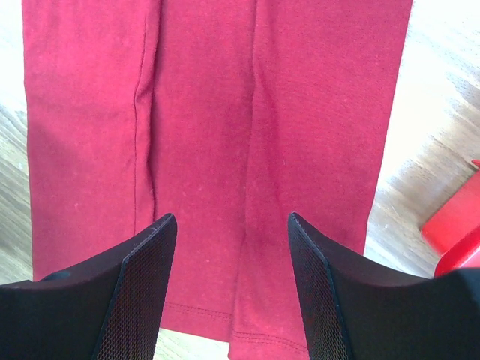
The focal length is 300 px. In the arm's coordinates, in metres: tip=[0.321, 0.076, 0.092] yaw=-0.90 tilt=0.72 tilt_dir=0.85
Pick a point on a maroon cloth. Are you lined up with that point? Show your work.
Maroon cloth: pixel (230, 115)
Going straight down, the gripper lands at: (250, 190)
Gap right in the image ≈ -0.013 m
Gap up in the image ≈ 0.055 m
Image right, in the arm's axes = (cos(yaw), sin(yaw)) = (cos(-0.90), sin(-0.90)) = (0.622, -0.783)
Image up, in the arm's axes = (-sin(yaw), cos(yaw)) = (0.783, 0.622)
Move = gap right · image right + gap up · image up = -0.013 · (0.622, -0.783) + 0.055 · (0.783, 0.622) = (0.035, 0.044) m
Target = tip + move = (0.321, 0.076) + (0.035, 0.044) = (0.356, 0.120) m
Length of the move = √(0.035² + 0.044²) = 0.056 m
Lined up (within 0.02 m)? 0.056 ≥ 0.02, so no
